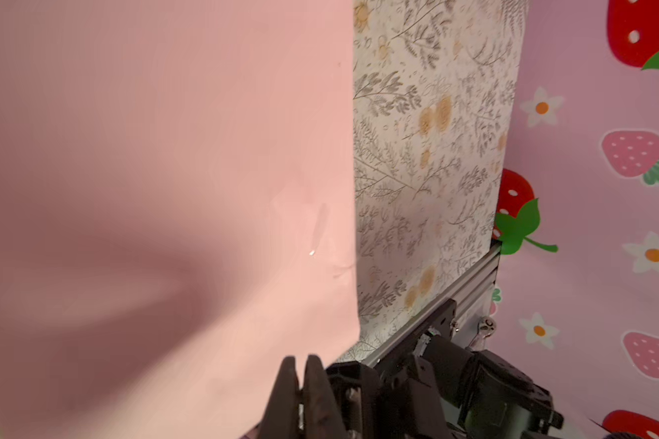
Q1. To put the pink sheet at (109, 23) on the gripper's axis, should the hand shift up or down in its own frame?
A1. It's up in the gripper's frame.

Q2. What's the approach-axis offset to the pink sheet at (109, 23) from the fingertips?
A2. The pink sheet at (109, 23): 2.3 centimeters.

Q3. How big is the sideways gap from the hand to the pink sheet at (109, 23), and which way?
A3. Looks like 4.3 centimeters to the left.

